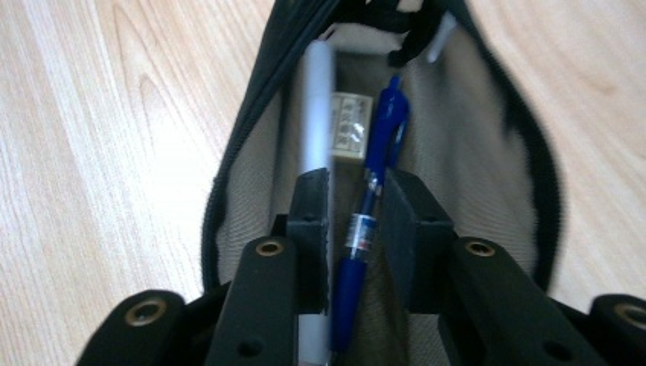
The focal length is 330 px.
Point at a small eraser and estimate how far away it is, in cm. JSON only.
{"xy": [351, 125], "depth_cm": 15.9}
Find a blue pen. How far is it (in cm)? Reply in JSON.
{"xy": [384, 125], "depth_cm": 16.3}
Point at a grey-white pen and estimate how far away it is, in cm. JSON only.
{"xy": [316, 99], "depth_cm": 15.0}
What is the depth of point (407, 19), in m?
0.148
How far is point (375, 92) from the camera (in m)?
0.175
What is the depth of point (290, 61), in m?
0.098
